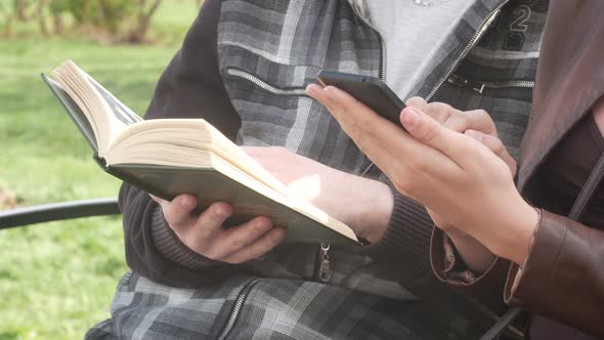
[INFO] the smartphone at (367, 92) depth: 110.4 cm.
